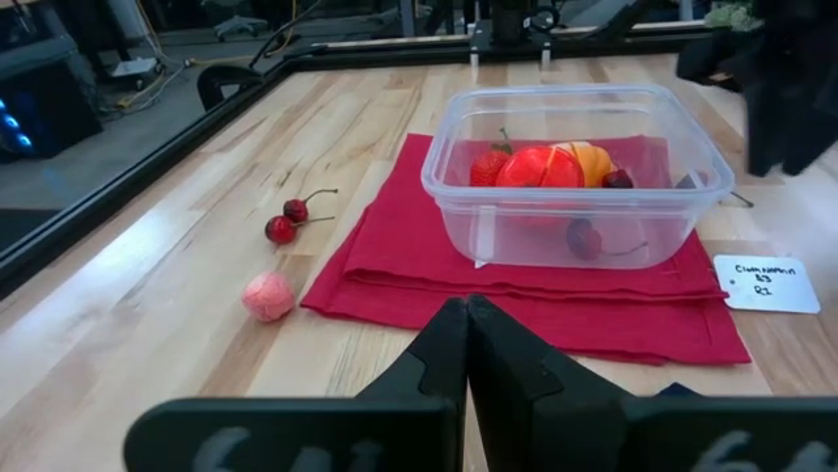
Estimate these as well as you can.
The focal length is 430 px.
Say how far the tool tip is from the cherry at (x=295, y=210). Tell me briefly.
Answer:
0.272 m.
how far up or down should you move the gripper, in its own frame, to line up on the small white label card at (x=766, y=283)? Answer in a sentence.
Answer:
Move 0.058 m down.
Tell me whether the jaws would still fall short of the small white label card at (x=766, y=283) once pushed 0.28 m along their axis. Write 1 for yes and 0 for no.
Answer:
0
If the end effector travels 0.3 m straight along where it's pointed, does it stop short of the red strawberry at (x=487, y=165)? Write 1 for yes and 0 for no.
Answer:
0
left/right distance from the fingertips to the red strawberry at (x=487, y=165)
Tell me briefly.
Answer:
0.041 m right, more or less.
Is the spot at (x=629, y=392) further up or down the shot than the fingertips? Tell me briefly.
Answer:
In the shot, the spot at (x=629, y=392) appears further down.
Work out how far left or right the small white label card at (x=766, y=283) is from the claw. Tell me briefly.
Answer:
Close to 0.200 m right.
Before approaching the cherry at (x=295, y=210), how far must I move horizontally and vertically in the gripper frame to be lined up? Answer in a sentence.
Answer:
Move the gripper 0.117 m left and 0.042 m down.
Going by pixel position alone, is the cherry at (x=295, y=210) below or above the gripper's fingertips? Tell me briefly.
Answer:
The cherry at (x=295, y=210) appears above the gripper's fingertips in the image.
